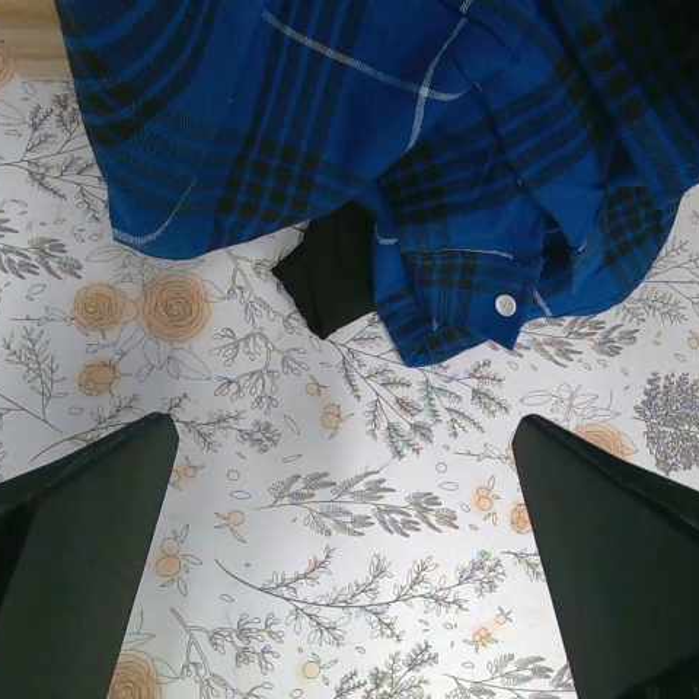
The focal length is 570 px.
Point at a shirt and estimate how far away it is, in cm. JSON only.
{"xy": [523, 141], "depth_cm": 22.7}
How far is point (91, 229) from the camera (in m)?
0.317
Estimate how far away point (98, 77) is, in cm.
13.2
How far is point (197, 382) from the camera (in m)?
0.313
